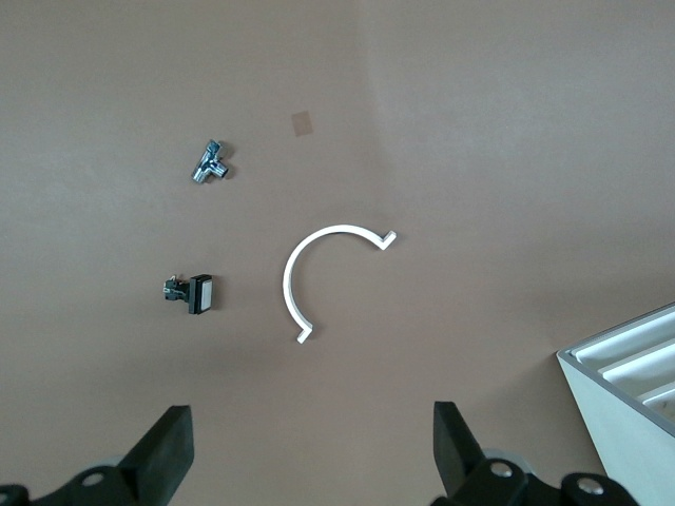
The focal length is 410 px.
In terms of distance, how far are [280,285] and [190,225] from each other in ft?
0.48

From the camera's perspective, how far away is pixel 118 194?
55.5 centimetres

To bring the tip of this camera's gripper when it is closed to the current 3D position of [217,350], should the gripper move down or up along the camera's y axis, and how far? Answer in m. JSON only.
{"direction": "down", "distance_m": 0.071}

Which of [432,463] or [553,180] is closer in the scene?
[553,180]

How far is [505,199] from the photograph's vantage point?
0.55 metres

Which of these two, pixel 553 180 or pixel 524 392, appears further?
pixel 524 392

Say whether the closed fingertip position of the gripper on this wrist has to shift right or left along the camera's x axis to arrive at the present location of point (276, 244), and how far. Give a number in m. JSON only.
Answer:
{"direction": "left", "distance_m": 0.078}

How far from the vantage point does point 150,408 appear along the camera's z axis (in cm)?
59.7

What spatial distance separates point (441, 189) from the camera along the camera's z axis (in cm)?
55.2

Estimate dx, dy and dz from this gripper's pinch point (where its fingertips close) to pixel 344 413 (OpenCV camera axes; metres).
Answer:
(0.015, 0.166, 0.431)

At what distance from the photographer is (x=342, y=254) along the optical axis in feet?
1.85

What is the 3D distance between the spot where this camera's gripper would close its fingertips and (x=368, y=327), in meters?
0.42

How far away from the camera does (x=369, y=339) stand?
58.1cm

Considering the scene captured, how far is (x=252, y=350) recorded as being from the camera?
0.58m

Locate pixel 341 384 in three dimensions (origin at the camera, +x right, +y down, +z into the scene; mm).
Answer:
(1, 183, 590)

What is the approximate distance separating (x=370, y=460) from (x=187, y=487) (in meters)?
0.28

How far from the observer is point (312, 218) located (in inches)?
21.97

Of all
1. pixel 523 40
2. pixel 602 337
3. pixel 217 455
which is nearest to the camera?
pixel 523 40

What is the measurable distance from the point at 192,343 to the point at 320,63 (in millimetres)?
422

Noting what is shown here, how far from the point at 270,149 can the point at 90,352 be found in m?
0.39

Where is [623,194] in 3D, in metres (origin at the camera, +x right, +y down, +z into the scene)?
(0.385, -0.086, 0.551)

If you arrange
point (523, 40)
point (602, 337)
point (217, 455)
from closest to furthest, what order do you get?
point (523, 40), point (602, 337), point (217, 455)

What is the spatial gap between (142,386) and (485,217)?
545 millimetres

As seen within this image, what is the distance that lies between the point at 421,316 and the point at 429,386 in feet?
0.34

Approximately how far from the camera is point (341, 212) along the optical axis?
0.56 m

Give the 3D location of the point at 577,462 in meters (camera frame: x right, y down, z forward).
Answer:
(0.353, 0.305, 0.603)
